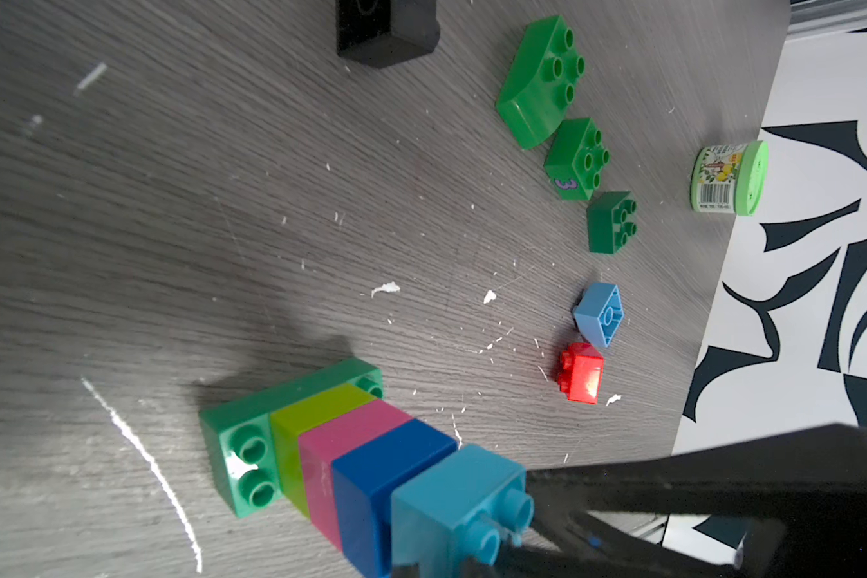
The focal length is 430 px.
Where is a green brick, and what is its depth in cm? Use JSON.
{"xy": [546, 69], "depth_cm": 20.8}
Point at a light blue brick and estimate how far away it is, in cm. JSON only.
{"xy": [598, 314], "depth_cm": 30.3}
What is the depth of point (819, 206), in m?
0.619
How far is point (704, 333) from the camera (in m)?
0.632
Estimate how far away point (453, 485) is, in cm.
10.5
